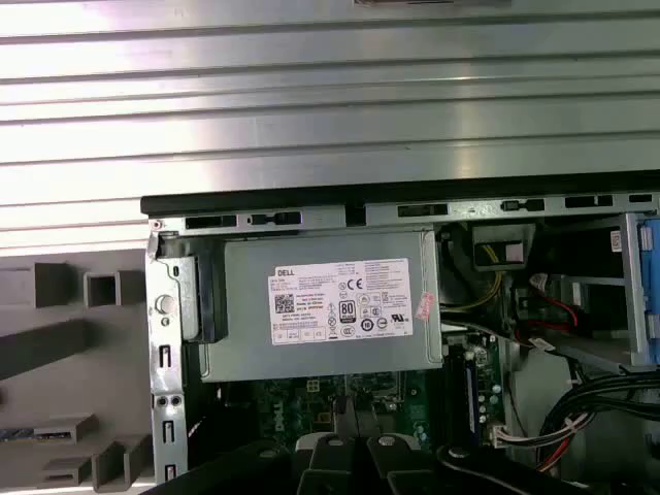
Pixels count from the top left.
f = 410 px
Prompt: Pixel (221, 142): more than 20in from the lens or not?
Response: no

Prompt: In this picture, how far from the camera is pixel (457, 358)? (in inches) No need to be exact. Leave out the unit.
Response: 14

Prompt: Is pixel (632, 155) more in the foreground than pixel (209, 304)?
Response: no

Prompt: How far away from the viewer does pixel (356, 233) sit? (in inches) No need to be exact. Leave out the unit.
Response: 9

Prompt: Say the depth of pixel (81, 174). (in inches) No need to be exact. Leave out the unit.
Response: 15

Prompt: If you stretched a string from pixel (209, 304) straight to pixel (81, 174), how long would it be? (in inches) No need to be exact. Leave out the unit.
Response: 10

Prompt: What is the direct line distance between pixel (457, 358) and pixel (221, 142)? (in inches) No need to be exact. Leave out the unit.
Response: 12

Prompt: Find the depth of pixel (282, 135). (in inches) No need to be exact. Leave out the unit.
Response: 15

